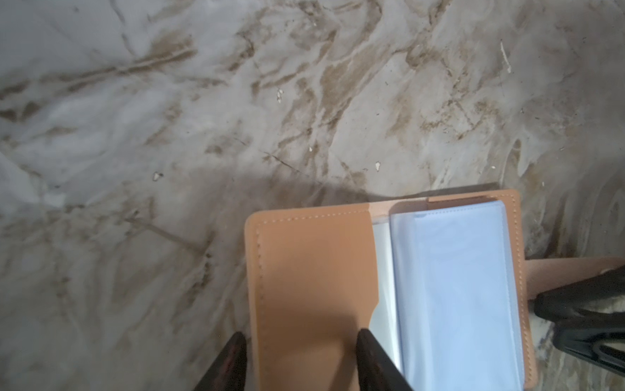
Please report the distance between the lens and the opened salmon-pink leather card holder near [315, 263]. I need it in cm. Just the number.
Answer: 10.0
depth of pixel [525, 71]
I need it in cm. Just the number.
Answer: 16.0
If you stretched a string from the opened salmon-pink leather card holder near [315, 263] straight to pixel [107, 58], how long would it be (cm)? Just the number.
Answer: 11.6
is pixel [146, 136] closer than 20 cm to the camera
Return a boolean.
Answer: true
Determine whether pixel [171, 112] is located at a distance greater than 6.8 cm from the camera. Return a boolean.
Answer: true
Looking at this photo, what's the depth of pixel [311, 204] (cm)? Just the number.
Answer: 11.4
